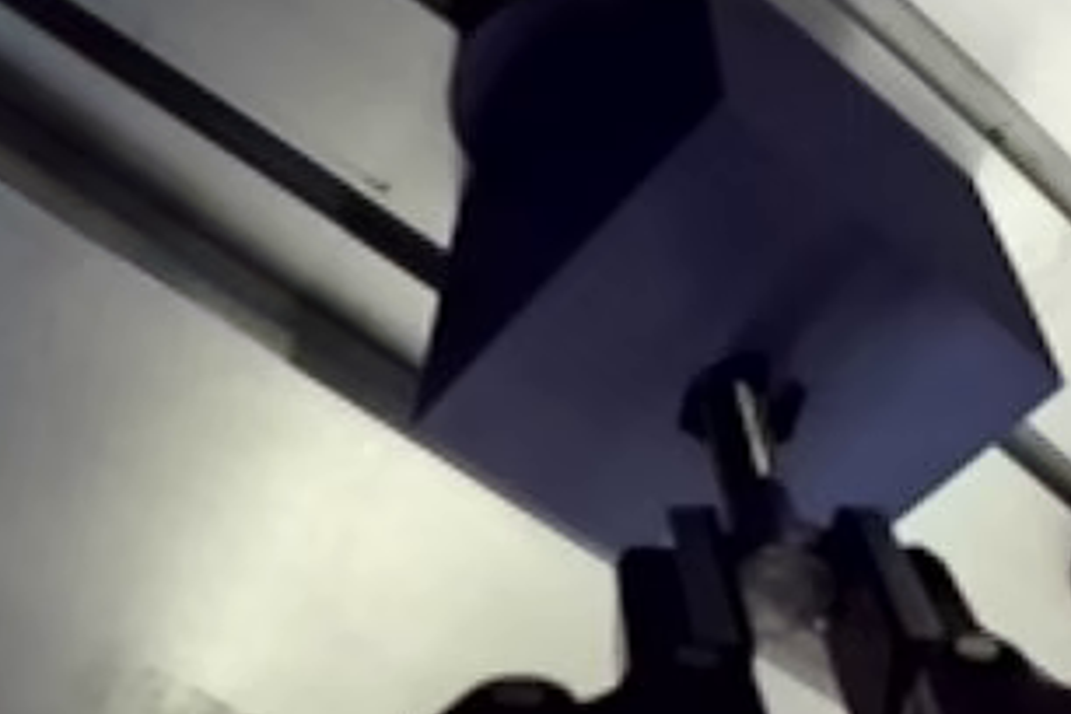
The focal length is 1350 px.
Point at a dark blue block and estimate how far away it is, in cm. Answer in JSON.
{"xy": [715, 211], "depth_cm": 18.8}
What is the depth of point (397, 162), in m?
0.262
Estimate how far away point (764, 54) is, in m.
0.209
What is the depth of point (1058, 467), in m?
0.308
